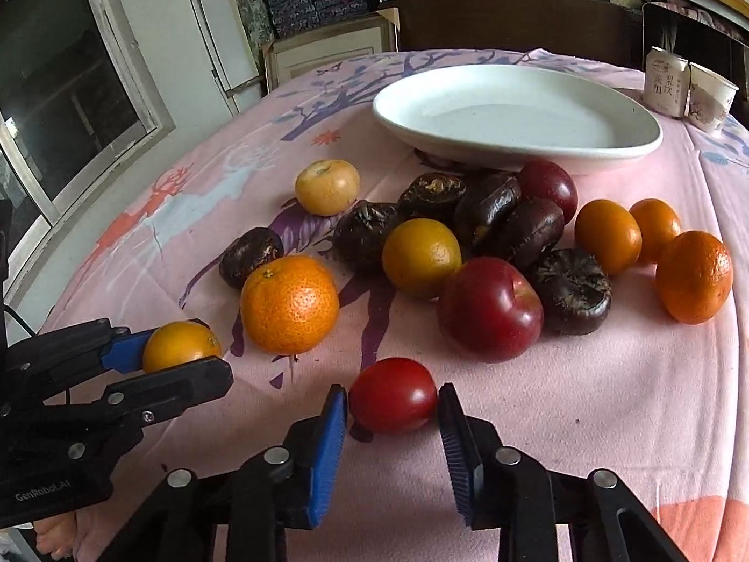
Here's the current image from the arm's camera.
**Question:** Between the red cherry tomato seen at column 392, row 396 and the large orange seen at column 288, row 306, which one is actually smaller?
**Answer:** The red cherry tomato.

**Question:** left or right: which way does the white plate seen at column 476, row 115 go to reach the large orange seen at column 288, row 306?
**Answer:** Left.

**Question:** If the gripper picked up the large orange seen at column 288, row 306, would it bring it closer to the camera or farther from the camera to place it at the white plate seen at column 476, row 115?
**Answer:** Farther.

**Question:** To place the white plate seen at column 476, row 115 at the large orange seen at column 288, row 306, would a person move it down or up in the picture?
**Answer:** Down.

